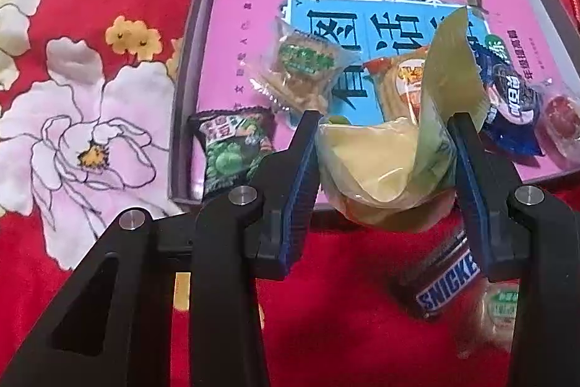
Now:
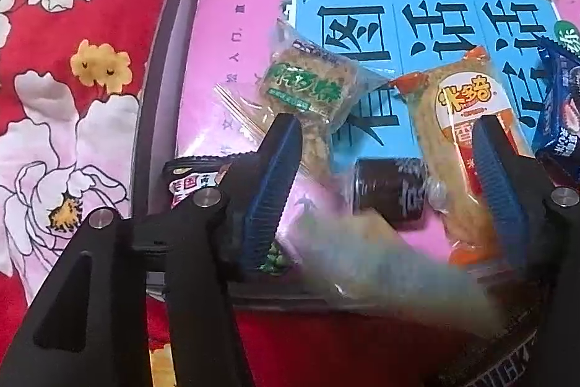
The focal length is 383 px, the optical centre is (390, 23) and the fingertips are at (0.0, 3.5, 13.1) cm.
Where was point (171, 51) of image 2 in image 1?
[197, 31]
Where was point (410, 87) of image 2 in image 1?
[377, 68]
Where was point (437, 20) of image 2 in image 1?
[396, 27]
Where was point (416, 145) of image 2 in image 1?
[379, 110]
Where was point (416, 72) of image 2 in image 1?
[382, 57]
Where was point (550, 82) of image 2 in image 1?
[478, 72]
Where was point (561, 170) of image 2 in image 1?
[490, 138]
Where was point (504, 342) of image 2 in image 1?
[449, 257]
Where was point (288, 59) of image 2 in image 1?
[292, 41]
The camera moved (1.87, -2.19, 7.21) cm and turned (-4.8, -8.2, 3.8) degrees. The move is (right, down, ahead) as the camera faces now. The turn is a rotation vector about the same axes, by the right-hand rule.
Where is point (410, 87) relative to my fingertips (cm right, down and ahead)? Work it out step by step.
Match in image 1: (377, 68)
Lens distortion: small
Corrected for the turn = (377, 68) rotated by (4.8, 8.2, -3.8) degrees = (434, 35)
Shift in y = 35 - 87 = -52 px
Pixels from centre = 35 - 23 = 12 px
Depth = (focal length * move down - pixels from centre * move ahead) / shift = (383 * (-2.19) - 12 * 7.21) / (-52) = (-838.77 - 86.52) / (-52) = -925.29 / (-52) = 17.8 cm
Right of the camera = (x - centre x) * depth / focal length = (410 - 390) * 17.8 / 383 = 0.9 cm
Down from the camera = (y - centre y) * depth / focal length = (87 - 23) * 17.8 / 383 = 3.0 cm
From the fingertips = (right, down, depth) - fingertips = (0.9, 3.0, 17.8) - (0.0, 3.5, 13.1) = (0.9, -0.5, 4.7) cm
Between the fingers? no
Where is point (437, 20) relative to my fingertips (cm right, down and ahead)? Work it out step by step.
Match in image 1: (396, 27)
Lens distortion: small
Corrected for the turn = (396, 27) rotated by (4.8, 8.2, -3.8) degrees = (451, -8)
Shift in y = -8 - 20 = -28 px
Pixels from centre = -8 - 23 = -31 px
Depth = (focal length * move down - pixels from centre * move ahead) / shift = (383 * (-2.19) - (-31) * 7.21) / (-28) = (-838.77 - (-223.51)) / (-28) = -615.26 / (-28) = 22.0 cm
Right of the camera = (x - centre x) * depth / focal length = (437 - 390) * 22.0 / 383 = 2.7 cm
Down from the camera = (y - centre y) * depth / focal length = (20 - 23) * 22.0 / 383 = -0.2 cm
From the fingertips = (right, down, depth) - fingertips = (2.7, -0.2, 22.0) - (0.0, 3.5, 13.1) = (2.7, -3.7, 8.9) cm
Between the fingers? no
